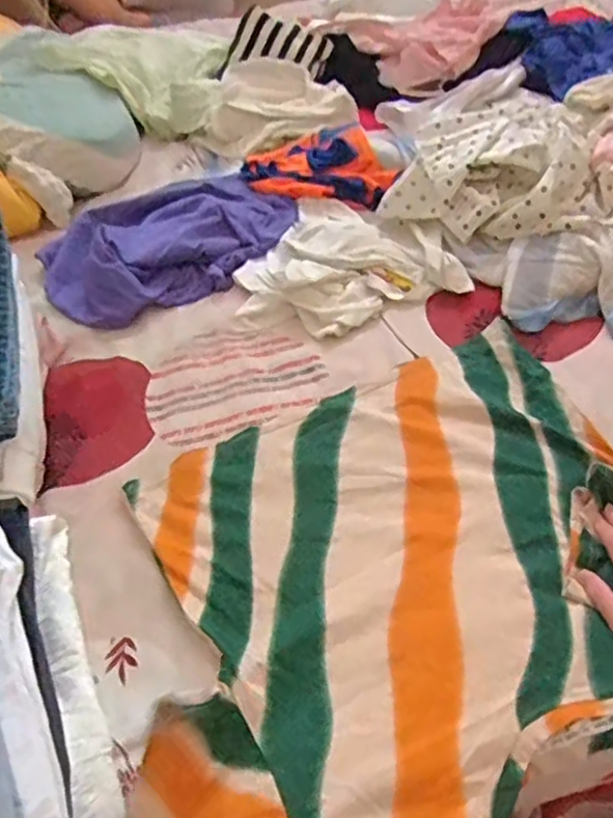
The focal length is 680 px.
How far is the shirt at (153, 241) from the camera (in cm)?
100.7
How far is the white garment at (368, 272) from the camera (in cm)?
95.0
